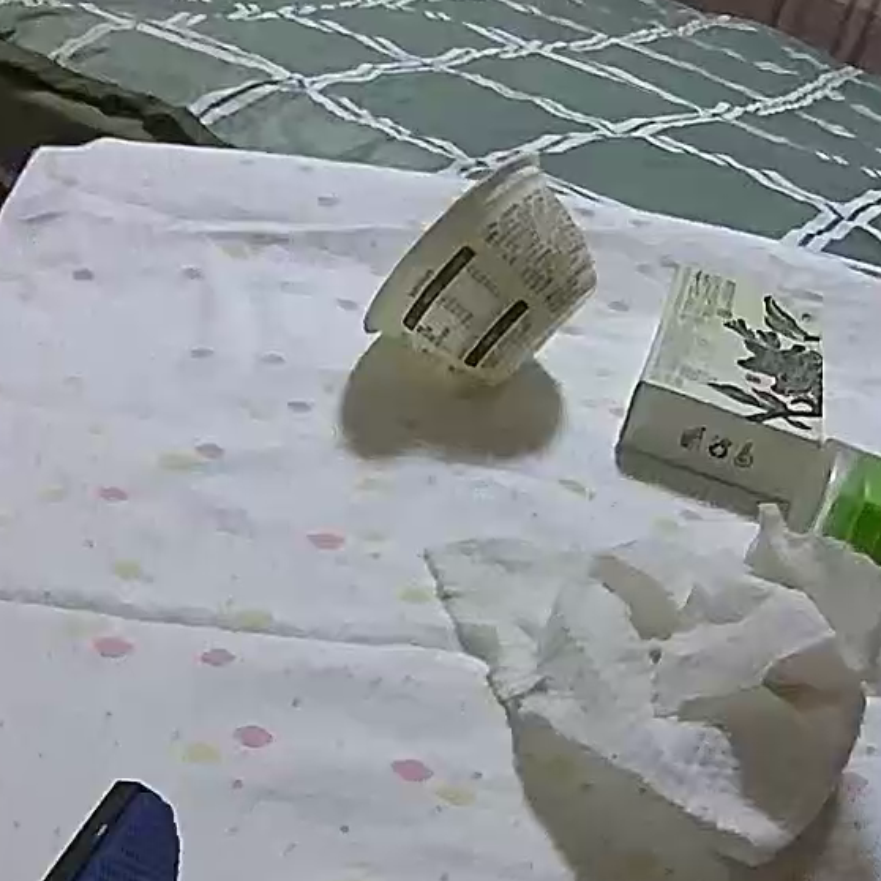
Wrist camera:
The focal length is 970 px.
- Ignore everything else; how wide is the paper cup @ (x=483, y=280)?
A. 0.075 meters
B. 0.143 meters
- A
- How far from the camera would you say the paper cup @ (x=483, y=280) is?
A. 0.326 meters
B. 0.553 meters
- A
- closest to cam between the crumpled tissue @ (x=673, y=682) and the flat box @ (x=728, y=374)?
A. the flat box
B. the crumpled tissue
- B
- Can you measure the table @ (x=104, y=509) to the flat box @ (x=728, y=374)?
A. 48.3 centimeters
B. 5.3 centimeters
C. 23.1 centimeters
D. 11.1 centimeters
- C
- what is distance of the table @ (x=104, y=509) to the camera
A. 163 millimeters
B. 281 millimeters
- B
